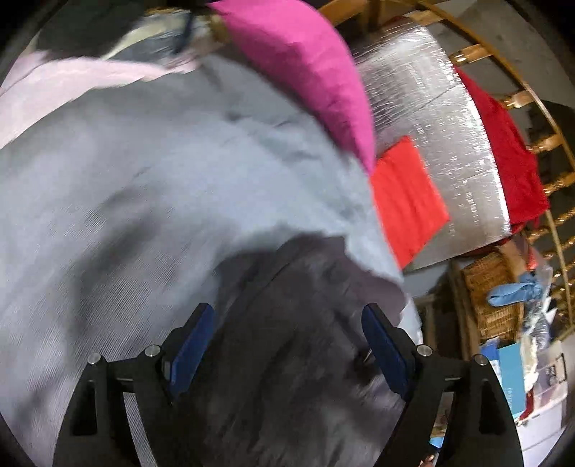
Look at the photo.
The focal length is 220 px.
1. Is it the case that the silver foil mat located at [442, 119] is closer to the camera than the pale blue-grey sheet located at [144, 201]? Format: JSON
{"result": false}
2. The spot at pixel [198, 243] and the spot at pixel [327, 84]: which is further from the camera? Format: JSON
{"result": "spot at pixel [327, 84]"}
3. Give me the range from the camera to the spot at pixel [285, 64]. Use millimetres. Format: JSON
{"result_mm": 263}
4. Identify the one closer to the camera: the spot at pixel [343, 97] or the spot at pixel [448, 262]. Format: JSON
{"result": "spot at pixel [343, 97]"}
